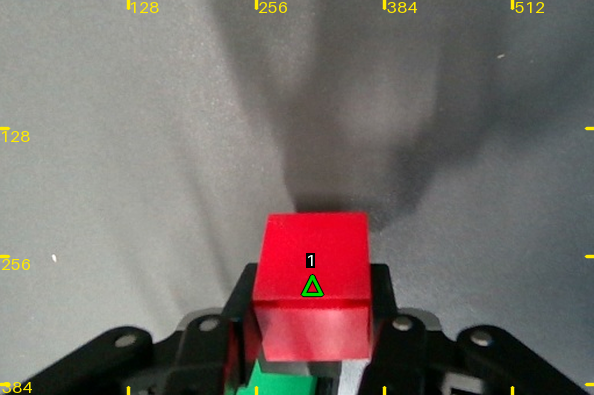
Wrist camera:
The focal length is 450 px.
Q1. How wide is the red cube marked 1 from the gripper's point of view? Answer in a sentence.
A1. I'd say 3.4 centimetres.

